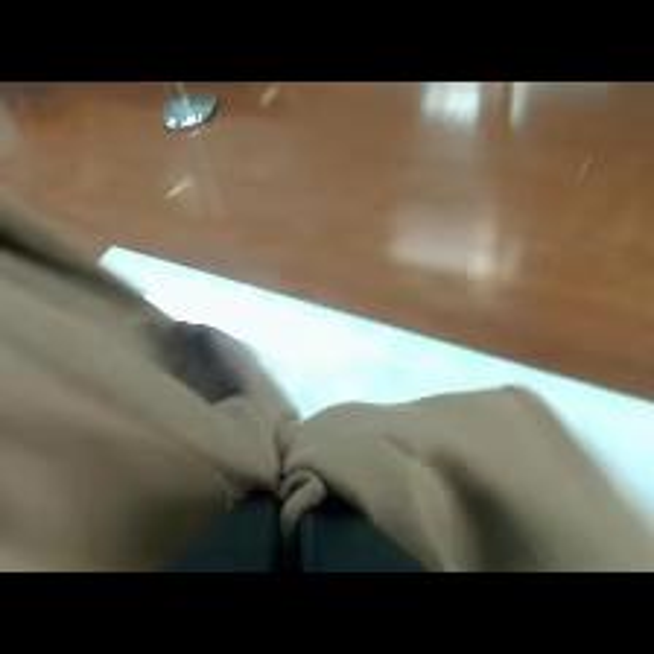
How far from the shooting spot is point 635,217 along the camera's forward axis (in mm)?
834

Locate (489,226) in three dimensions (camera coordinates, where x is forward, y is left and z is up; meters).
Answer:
(0.879, -0.269, 0.180)

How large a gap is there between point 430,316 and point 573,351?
164 mm

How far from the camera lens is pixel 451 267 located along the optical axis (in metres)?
0.847

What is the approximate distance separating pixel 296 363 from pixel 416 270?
0.202 meters

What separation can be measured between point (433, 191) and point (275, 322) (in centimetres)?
30.7

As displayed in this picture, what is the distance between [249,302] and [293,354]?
115 mm

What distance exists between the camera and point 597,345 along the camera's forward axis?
727 mm

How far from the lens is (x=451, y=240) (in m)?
0.877

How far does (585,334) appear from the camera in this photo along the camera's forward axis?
741mm

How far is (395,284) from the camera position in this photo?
0.849 meters

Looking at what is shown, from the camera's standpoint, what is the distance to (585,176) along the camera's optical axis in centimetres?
90.1

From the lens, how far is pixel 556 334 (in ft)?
2.454

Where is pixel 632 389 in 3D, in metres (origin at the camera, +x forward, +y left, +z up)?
(0.695, -0.360, -0.027)

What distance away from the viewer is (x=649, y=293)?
0.753 meters

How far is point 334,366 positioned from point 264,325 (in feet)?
0.383

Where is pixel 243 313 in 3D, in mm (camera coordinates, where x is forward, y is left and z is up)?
(874, 53, 65)

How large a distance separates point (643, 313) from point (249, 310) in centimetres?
46.2
